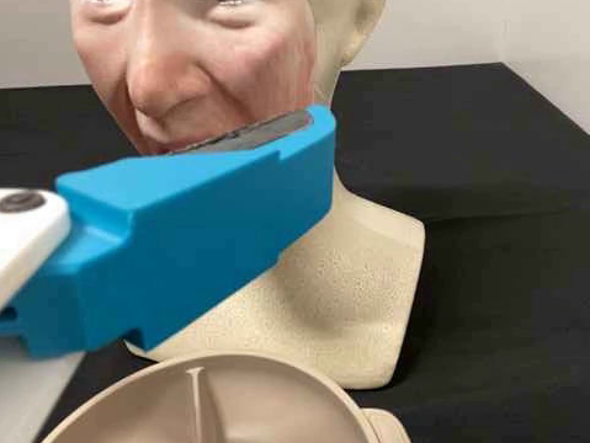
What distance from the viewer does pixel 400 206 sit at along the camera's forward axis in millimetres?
520

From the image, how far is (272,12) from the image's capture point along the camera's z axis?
21.5 centimetres

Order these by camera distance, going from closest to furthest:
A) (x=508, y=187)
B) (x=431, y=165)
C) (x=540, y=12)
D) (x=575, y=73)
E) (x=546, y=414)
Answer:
(x=546, y=414) → (x=508, y=187) → (x=431, y=165) → (x=575, y=73) → (x=540, y=12)

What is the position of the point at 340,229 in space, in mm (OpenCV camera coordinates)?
(30, 5, 351)

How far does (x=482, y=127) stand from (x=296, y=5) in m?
0.501

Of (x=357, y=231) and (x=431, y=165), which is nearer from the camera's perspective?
(x=357, y=231)

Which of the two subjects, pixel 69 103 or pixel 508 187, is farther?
pixel 69 103

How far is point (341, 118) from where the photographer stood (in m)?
0.731

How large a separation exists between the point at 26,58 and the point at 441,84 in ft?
2.270

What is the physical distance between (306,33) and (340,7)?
52mm

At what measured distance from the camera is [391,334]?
1.103ft

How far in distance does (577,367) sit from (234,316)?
224 millimetres

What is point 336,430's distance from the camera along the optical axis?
28.9 cm

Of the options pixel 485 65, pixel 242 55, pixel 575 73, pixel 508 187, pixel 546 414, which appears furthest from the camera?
pixel 485 65

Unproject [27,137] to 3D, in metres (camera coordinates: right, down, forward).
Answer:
(-0.367, -0.118, 0.773)

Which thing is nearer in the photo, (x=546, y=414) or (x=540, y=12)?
(x=546, y=414)

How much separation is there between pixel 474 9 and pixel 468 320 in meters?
0.651

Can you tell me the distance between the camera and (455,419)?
0.315 meters

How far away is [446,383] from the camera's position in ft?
1.103

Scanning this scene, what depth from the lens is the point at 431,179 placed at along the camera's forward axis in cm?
56.1

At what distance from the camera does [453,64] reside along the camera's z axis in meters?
0.891

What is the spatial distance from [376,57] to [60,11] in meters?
0.518

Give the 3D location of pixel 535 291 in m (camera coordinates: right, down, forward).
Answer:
(0.184, 0.054, 0.396)
